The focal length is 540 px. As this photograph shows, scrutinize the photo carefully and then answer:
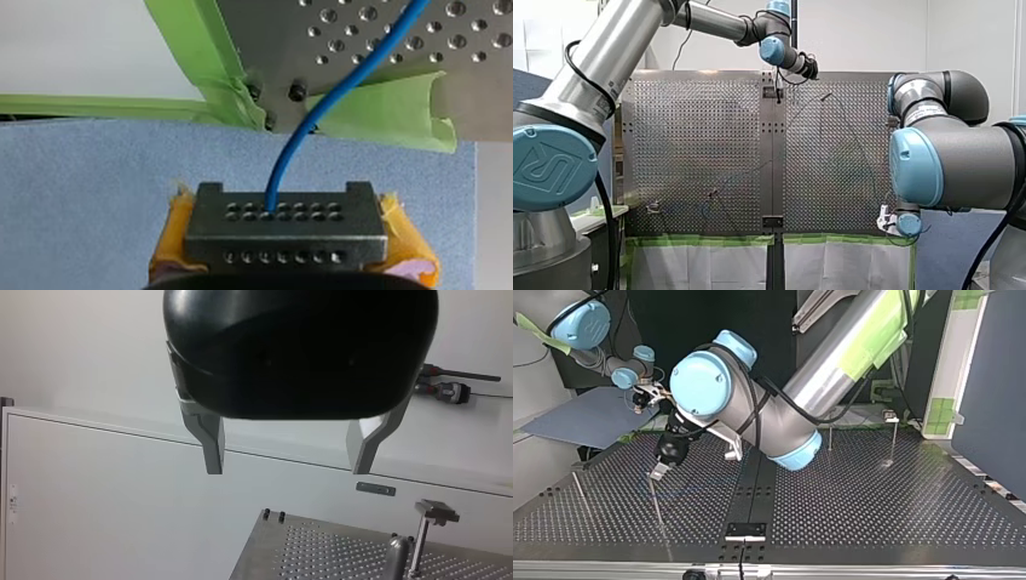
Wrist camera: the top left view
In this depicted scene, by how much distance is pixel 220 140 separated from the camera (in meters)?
0.424

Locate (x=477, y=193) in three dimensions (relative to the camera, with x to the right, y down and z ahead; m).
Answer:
(0.180, 0.039, 0.439)

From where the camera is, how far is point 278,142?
41.3 centimetres

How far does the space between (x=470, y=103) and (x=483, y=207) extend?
0.179 metres

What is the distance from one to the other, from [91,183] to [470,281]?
0.345 metres

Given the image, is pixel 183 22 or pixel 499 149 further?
pixel 499 149

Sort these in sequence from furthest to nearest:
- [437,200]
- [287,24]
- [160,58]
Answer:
[437,200]
[160,58]
[287,24]

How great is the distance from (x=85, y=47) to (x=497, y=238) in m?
0.375

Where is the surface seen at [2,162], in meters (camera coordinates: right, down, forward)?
(-0.225, 0.015, 0.496)

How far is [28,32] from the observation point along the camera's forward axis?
37.0cm

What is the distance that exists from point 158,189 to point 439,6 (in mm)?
297

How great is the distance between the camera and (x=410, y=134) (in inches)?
12.43

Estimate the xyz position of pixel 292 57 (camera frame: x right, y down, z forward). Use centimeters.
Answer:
(2.1, -5.0, 30.9)

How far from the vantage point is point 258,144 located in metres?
0.417

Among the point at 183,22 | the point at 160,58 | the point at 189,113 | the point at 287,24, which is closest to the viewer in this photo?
the point at 287,24

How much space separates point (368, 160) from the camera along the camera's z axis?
411 mm

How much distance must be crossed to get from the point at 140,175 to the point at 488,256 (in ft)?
1.062

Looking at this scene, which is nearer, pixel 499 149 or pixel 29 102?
pixel 499 149

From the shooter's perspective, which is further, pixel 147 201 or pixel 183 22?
pixel 147 201

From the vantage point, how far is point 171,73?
1.183 feet

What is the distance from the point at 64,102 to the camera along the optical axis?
1.417 ft

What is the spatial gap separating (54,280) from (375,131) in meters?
0.414

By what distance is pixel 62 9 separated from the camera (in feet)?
1.112
